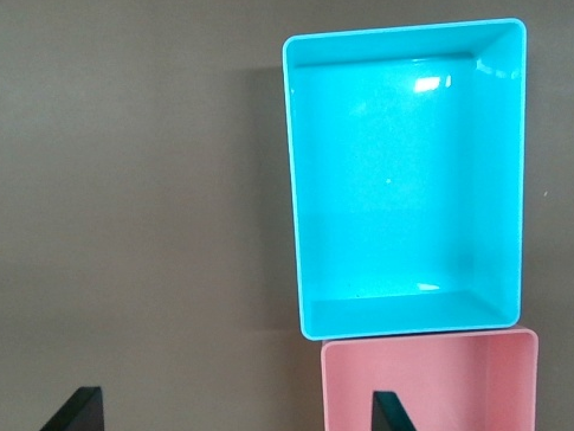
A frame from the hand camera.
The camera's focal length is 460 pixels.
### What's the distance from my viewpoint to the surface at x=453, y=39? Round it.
51 cm

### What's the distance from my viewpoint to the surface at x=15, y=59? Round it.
56 cm

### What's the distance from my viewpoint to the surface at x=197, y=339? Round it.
60 cm

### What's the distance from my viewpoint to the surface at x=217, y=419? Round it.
62 cm

